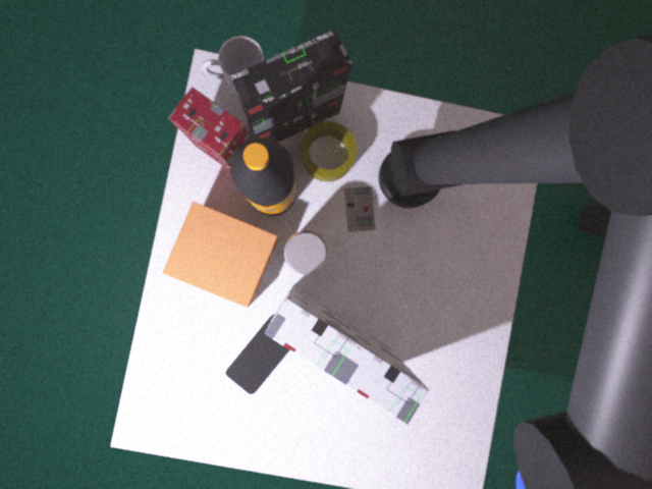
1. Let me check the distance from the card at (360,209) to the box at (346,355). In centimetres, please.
Going straight from the card at (360,209) to the box at (346,355) covers 34.9 cm.
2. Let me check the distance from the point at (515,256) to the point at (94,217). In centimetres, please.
Going straight from the point at (515,256) to the point at (94,217) covers 158.3 cm.
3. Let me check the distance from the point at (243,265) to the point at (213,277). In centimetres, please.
Going straight from the point at (243,265) to the point at (213,277) covers 5.7 cm.
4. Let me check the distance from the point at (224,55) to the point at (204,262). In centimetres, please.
Going straight from the point at (224,55) to the point at (204,262) covers 36.7 cm.
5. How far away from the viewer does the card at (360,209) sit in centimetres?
The card at (360,209) is at a depth of 84.9 cm.
